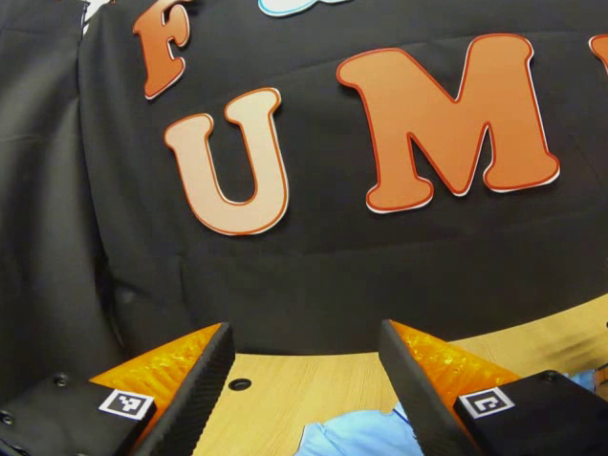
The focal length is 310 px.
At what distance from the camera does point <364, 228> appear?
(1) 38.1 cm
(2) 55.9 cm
(2)
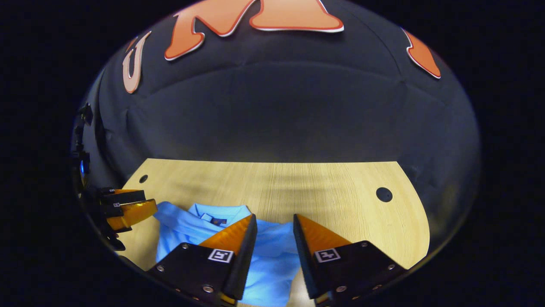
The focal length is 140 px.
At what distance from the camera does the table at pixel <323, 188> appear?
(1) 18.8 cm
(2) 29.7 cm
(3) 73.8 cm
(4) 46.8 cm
(2)
